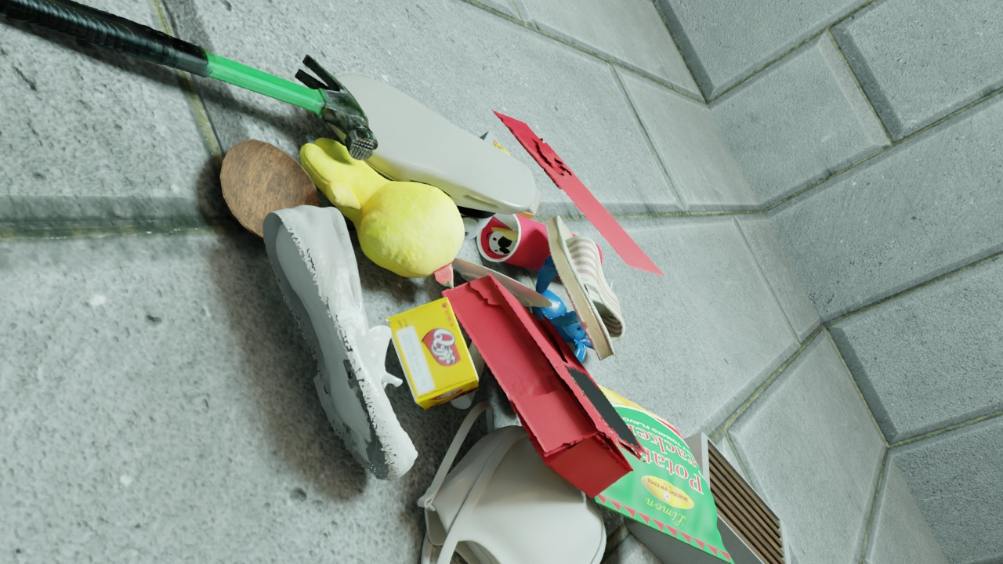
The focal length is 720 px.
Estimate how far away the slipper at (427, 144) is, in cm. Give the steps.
Edges: (337, 78), (540, 195)
Real size across the view ≈ 27.5 cm
Size in the image = √((540 - 337)² + (195 - 78)²) = 234 px
Distance from the camera = focal length · real size / size in the image = 720 · 27.5 / 234 = 84.6 cm
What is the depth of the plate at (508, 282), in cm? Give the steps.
Edges: (452, 262), (550, 306)
Real size across the view ≈ 12.5 cm
Size in the image = √((550 - 452)² + (306 - 262)²) = 107 px
Distance from the camera = focal length · real size / size in the image = 720 · 12.5 / 107 = 84.1 cm
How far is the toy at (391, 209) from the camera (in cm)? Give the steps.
Edges: (300, 161), (464, 239)
Real size across the view ≈ 19.1 cm
Size in the image = √((464 - 300)² + (239 - 161)²) = 182 px
Distance from the camera = focal length · real size / size in the image = 720 · 19.1 / 182 = 75.6 cm
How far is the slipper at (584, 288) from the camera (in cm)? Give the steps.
Edges: (559, 217), (613, 355)
Real size across the view ≈ 17.3 cm
Size in the image = √((613 - 559)² + (355 - 217)²) = 148 px
Distance from the camera = focal length · real size / size in the image = 720 · 17.3 / 148 = 84.2 cm
